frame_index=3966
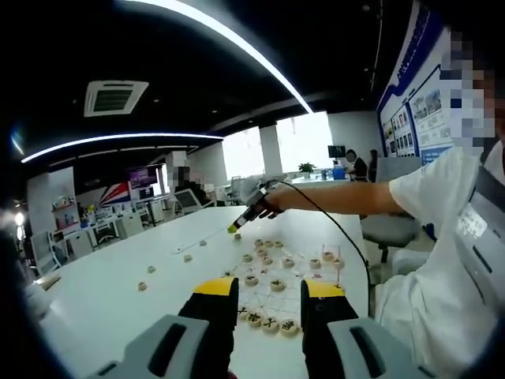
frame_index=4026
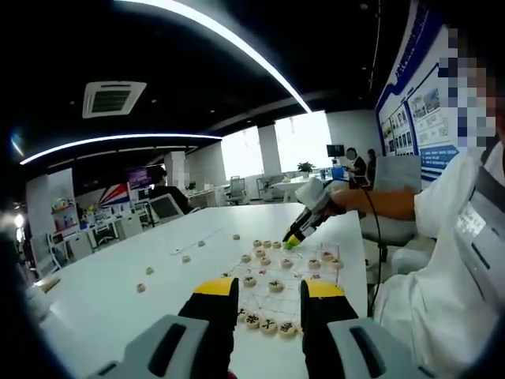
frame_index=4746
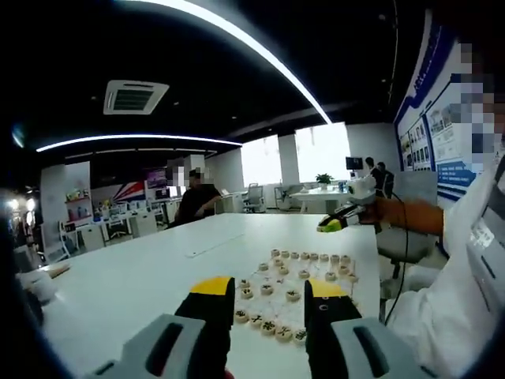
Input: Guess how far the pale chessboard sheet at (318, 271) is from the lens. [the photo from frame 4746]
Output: ~0.38 metres
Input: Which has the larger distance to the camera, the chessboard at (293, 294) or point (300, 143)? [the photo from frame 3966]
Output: Point (300, 143)
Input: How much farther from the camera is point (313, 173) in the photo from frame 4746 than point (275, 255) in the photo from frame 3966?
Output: 4.27 metres
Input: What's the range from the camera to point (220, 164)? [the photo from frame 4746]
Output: ~6.50 metres
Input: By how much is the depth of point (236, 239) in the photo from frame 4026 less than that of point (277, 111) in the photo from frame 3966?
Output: 3.74 metres
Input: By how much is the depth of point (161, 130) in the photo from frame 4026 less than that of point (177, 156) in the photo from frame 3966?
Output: 2.16 metres
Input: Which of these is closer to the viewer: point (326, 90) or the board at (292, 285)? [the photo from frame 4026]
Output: The board at (292, 285)
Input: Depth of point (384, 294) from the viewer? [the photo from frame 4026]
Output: ~0.27 metres
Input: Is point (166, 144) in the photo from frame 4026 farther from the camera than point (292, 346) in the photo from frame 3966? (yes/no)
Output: Yes
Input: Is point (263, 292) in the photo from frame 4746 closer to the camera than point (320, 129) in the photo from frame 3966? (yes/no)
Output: Yes
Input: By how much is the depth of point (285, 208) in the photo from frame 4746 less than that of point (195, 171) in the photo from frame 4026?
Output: 1.60 metres
